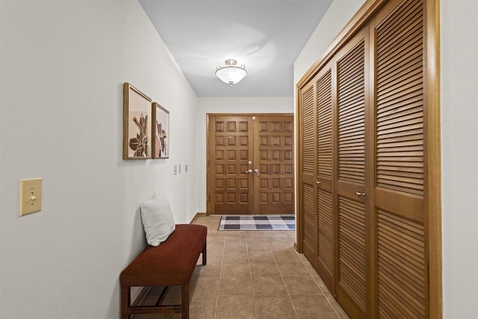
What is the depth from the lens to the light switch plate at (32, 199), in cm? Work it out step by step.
Opposite edges: (30, 178), (30, 213)
Physical span across the view ≈ 13.2 cm
Apparent span = 213 − 178 = 35 px
Focal length ≈ 240 px
Depth = focal length × physical span ÷ apparent span = 240 × 13.2 ÷ 35 = 90.5 cm
